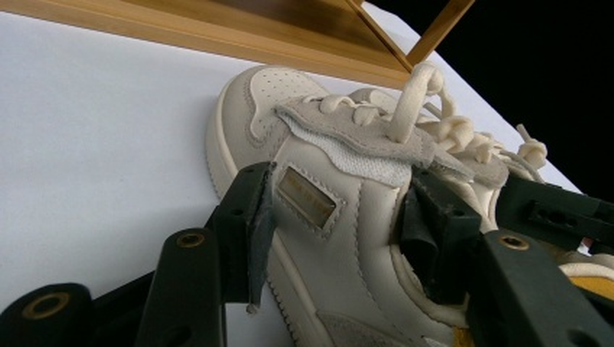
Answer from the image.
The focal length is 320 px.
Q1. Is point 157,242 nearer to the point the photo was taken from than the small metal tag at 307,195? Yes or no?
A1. No

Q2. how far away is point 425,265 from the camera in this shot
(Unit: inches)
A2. Approx. 3.0 in

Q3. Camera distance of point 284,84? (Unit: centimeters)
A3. Approx. 15.0 cm

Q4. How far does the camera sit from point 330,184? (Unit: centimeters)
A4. Approx. 8.8 cm

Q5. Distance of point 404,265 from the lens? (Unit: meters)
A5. Approx. 0.078 m

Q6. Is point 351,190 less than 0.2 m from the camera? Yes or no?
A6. Yes

